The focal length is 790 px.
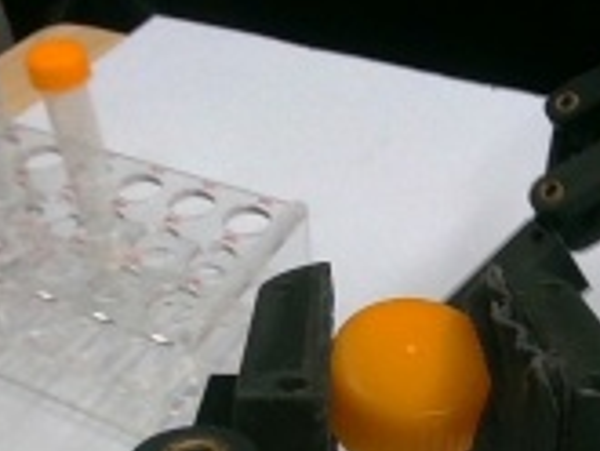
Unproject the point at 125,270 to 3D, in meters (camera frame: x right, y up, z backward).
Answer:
(-0.060, -0.016, -0.276)

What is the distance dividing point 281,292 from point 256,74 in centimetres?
43.4

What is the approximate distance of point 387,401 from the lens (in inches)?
3.30

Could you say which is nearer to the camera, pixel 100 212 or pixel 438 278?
pixel 100 212

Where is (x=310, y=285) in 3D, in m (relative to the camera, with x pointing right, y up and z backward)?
(0.001, -0.008, -0.098)

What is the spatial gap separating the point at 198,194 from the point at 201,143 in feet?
0.516

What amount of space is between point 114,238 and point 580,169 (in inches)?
6.90

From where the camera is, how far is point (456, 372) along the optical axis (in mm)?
88

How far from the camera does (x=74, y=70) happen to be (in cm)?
28.6

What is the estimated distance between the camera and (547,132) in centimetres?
45.2

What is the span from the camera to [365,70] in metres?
0.517

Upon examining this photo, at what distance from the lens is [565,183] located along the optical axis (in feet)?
0.550

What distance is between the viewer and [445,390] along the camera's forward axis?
0.086 metres

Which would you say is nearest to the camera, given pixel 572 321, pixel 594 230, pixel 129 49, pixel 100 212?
pixel 572 321

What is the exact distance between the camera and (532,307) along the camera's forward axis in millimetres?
86

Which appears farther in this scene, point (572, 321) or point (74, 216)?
point (74, 216)

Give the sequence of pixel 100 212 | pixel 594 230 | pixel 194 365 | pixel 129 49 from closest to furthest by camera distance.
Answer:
1. pixel 594 230
2. pixel 194 365
3. pixel 100 212
4. pixel 129 49

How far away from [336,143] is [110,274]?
0.209 m

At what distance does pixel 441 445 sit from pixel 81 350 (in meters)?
0.275

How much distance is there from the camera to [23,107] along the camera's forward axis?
54.1 cm

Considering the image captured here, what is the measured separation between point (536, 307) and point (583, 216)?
0.301 feet

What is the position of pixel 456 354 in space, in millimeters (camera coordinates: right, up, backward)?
(18, -15, -90)
